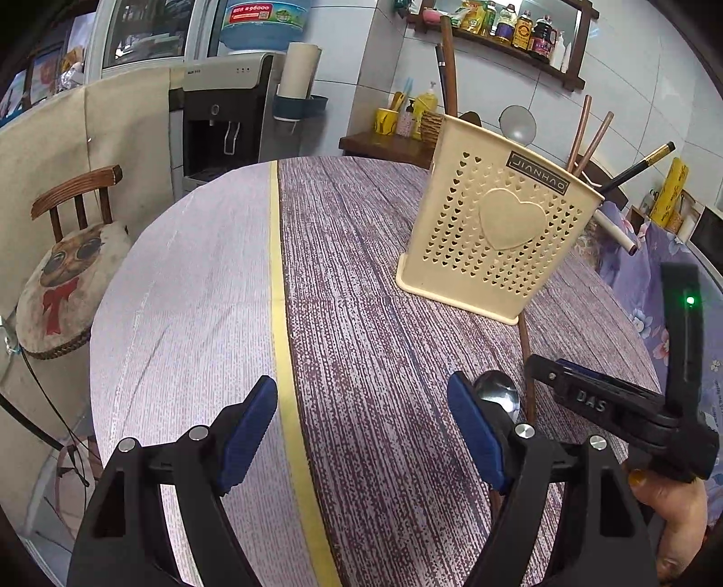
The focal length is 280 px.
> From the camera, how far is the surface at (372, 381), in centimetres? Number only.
17
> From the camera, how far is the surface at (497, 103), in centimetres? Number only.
82
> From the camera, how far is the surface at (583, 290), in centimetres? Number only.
35
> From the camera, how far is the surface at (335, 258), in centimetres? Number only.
26
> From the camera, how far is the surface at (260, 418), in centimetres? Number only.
9
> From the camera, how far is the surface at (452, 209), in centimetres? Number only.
19
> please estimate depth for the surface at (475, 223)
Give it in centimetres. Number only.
19
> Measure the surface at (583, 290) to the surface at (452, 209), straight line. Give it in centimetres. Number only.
35
